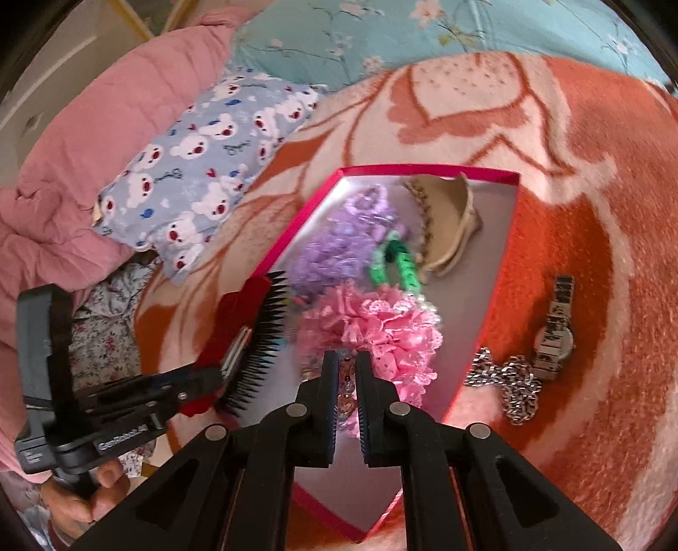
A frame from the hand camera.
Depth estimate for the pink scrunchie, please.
12.6 cm
